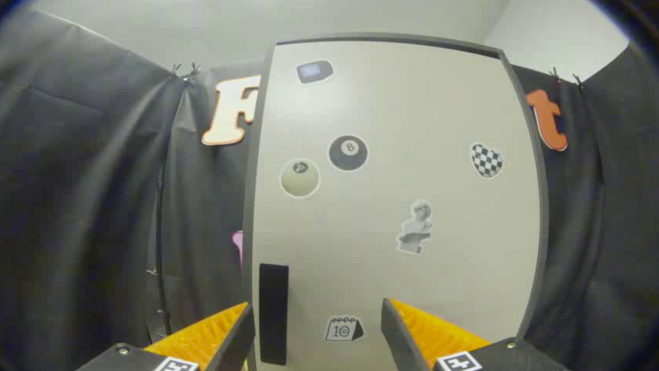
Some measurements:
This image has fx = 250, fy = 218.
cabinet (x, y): (396, 241)
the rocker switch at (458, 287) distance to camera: no rocker switch in this image
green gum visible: no
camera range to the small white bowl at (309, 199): can't see any small white bowl
